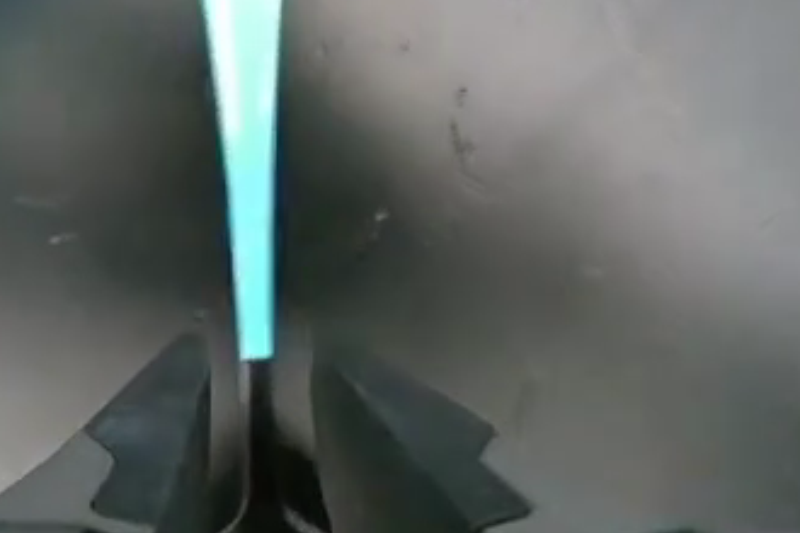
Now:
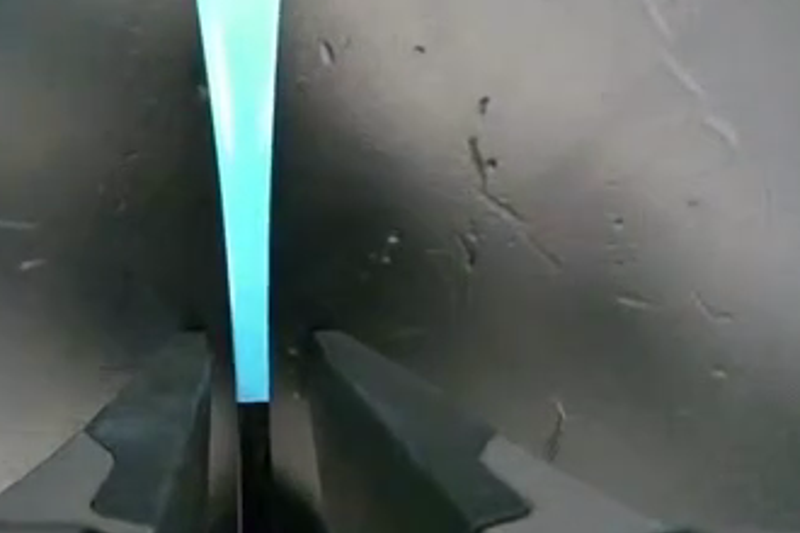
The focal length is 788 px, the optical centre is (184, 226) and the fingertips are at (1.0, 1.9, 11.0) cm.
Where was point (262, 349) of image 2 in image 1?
[265, 313]
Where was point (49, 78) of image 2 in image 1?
[76, 74]
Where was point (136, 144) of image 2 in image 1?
[152, 131]
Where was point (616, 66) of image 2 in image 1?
[580, 60]
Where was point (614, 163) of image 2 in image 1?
[580, 145]
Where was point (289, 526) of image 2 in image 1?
[289, 473]
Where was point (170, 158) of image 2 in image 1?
[182, 144]
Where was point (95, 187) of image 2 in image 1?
[116, 171]
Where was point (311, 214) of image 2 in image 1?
[308, 194]
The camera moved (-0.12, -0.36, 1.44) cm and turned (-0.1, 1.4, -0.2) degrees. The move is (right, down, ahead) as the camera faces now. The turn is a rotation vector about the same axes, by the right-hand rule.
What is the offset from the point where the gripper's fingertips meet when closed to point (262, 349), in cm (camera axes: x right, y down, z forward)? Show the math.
Match in image 1: (265, 313)
Lens distortion: small
Without the rotation = (265, 313) rotated by (0.1, -1.4, 0.2) degrees = (245, 312)
Disparity in y = 312 - 349 = -37 px
Pixels from centre = 312 - 226 = 86 px
Depth = (focal length × move down - pixels from centre × move ahead) / disparity = (788 × (-0.36) - 86 × 1.44) / (-37) = (-283.68 - 123.84) / (-37) = -407.52 / (-37) = 11.0 cm
Right of the camera = (x - centre x) × depth / focal length = (262 - 184) × 11.0 / 788 = 1.1 cm
Down from the camera = (y - centre y) × depth / focal length = (349 - 226) × 11.0 / 788 = 1.7 cm
Offset = (right, down, depth) - fingertips = (1.1, 1.7, 11.0) - (1.0, 1.9, 11.0) = (0.1, -0.2, 0.0) cm
Between the fingers? yes
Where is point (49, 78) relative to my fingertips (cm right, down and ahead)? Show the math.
Match in image 1: (76, 74)
Lens distortion: small
Without the rotation = (76, 74) rotated by (0.1, -1.4, 0.2) degrees = (57, 72)
Disparity in x = 57 - 49 = 8 px, too small to triangulate
Depth ≈ 10.8 cm
Right of the camera = (x - centre x) × depth / focal length = (49 - 184) × 10.8 / 788 = -1.9 cm
Down from the camera = (y - centre y) × depth / focal length = (78 - 226) × 10.8 / 788 = -2.0 cm
Offset = (right, down, depth) - fingertips = (-1.9, -2.0, 10.8) - (1.0, 1.9, 11.0) = (-2.9, -3.9, -0.2) cm
Between the fingers? no
